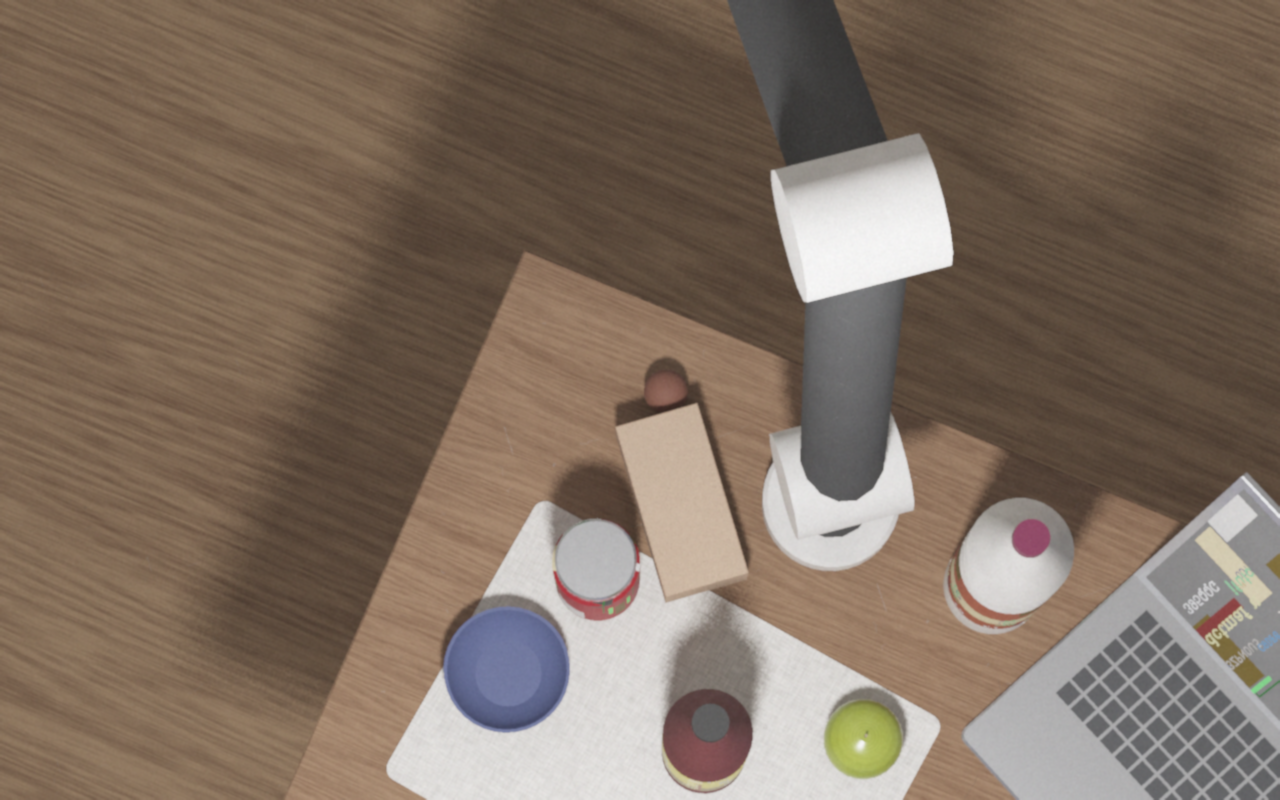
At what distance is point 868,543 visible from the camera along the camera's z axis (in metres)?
2.98

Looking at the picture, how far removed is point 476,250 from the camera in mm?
3872

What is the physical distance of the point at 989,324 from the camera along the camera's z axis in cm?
385.6

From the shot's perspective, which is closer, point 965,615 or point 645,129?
point 965,615

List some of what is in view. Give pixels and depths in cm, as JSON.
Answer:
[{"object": "bottle", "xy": [1008, 565], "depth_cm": 274.4}, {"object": "box", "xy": [681, 503], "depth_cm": 297.6}]

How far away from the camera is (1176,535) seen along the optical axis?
9.635ft

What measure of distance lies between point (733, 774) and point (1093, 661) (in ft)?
1.21

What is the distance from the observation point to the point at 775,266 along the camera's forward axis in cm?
386.8

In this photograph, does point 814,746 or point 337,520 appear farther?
point 337,520

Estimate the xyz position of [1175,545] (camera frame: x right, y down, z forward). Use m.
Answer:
(0.470, 0.128, 2.945)

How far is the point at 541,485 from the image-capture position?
303.0 centimetres

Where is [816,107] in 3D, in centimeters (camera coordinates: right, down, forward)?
(12.1, -20.0, 229.2)

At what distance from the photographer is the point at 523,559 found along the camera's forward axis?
118.76 inches

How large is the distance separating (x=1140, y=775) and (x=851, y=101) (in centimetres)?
91.2

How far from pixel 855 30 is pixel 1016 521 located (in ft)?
4.24

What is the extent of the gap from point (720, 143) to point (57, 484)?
0.86m

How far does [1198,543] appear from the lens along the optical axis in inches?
115.02
